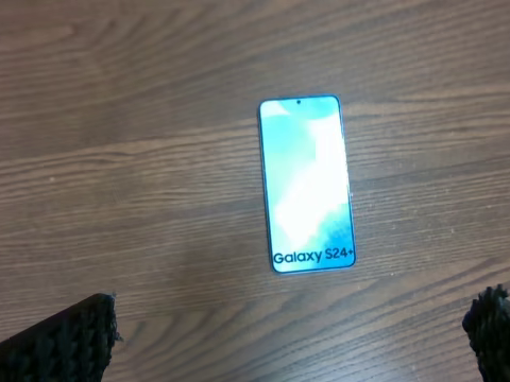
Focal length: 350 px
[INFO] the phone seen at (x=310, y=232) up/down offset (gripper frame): down: 9.7 centimeters
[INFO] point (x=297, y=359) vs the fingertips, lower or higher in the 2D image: lower
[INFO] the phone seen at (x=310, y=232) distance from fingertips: 21.5 centimeters
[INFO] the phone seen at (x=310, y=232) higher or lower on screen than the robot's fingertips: higher
